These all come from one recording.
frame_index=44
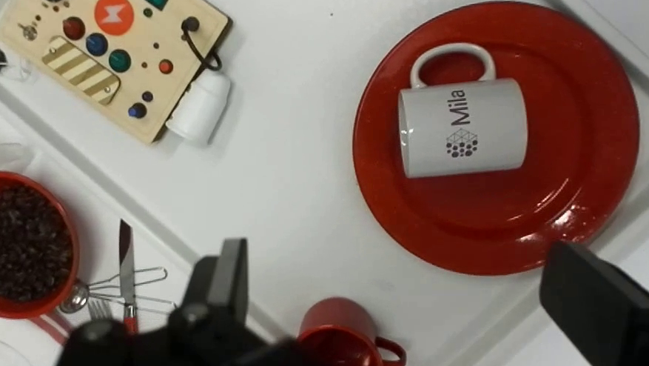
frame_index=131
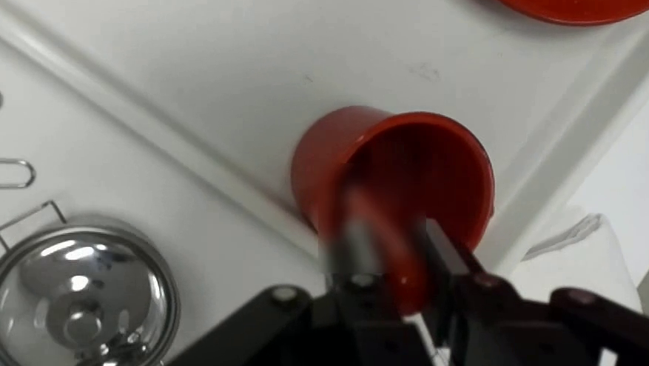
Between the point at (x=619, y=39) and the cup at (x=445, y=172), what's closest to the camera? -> the cup at (x=445, y=172)
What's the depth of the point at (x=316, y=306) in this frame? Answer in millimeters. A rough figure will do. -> Roughly 121 millimetres.
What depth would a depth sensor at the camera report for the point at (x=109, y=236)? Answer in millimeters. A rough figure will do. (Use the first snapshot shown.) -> Maybe 588 millimetres.
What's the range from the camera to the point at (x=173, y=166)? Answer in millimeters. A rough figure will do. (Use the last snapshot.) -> Its depth is about 299 millimetres.
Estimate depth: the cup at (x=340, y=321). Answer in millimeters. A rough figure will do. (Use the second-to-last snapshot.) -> Its depth is about 509 millimetres.
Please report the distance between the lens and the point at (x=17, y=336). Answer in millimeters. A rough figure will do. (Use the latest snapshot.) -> I'd say 262 millimetres.
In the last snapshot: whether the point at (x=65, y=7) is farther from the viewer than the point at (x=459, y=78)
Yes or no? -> No
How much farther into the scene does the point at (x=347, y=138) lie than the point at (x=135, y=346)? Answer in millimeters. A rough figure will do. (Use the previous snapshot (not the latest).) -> Estimated 446 millimetres.
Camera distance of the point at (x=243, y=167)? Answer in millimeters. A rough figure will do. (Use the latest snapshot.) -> Around 311 millimetres.
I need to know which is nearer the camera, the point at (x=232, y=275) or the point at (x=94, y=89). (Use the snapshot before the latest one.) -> The point at (x=232, y=275) is closer to the camera.
